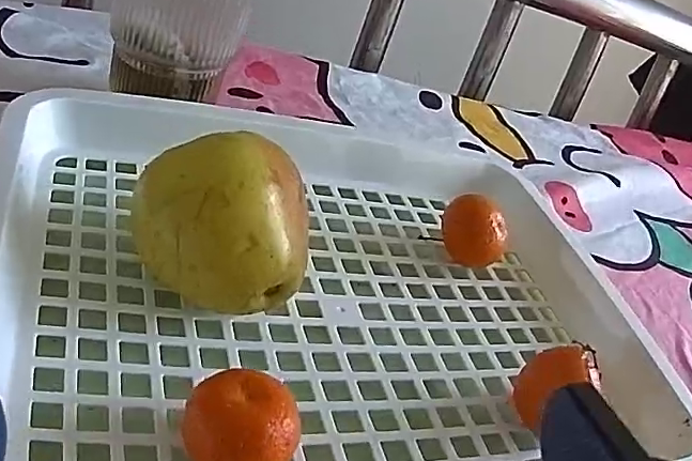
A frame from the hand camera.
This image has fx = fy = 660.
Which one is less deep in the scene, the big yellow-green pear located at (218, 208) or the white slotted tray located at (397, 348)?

The big yellow-green pear.

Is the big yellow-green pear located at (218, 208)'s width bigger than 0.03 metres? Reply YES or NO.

YES.

